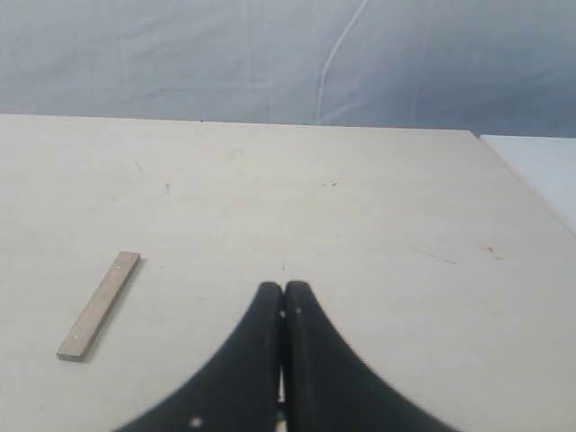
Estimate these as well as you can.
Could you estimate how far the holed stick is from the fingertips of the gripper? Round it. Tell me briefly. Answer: The holed stick is 11 inches away.
